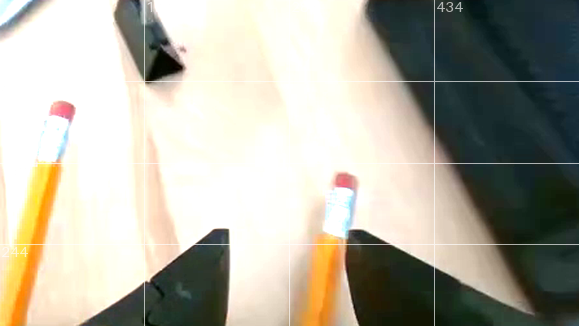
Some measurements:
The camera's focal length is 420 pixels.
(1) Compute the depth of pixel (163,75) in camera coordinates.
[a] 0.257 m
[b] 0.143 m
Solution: [b] 0.143 m
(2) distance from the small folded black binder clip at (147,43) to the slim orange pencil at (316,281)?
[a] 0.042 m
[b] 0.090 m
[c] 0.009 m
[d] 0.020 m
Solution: [b] 0.090 m
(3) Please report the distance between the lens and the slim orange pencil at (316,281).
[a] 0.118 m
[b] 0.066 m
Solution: [a] 0.118 m
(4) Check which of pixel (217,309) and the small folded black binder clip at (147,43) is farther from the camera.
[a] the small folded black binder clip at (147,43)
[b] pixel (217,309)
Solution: [a] the small folded black binder clip at (147,43)
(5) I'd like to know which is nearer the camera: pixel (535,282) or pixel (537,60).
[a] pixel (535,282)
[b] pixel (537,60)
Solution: [a] pixel (535,282)
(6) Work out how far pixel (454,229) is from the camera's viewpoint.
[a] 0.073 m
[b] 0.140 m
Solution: [b] 0.140 m
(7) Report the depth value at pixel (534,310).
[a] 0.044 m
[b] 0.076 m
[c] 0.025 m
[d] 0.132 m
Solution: [d] 0.132 m
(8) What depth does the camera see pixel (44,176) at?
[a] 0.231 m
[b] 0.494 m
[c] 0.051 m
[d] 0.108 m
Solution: [d] 0.108 m
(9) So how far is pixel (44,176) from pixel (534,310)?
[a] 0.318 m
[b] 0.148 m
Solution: [b] 0.148 m
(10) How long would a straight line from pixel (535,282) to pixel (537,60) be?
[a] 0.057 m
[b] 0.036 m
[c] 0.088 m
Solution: [c] 0.088 m
